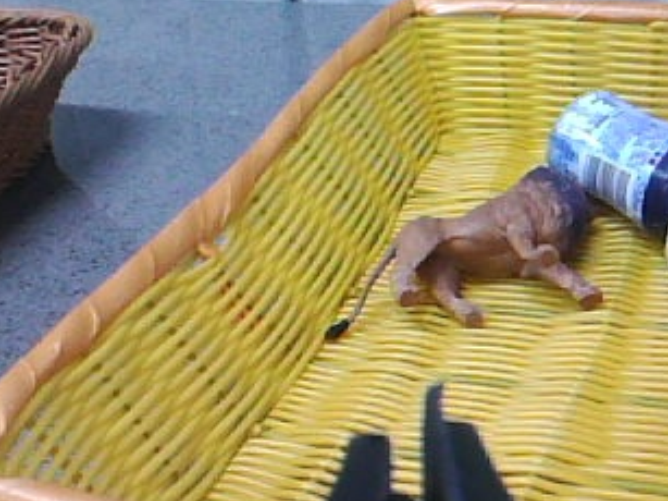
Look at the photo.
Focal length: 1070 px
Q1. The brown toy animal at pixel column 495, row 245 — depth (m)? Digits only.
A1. 0.434

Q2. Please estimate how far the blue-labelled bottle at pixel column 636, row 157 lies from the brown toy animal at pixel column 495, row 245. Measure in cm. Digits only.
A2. 7.1

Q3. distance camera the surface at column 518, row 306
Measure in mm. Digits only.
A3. 435

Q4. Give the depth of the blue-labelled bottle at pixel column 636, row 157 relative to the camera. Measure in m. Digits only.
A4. 0.440

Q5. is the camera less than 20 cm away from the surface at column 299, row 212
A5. no

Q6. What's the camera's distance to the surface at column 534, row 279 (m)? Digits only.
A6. 0.448

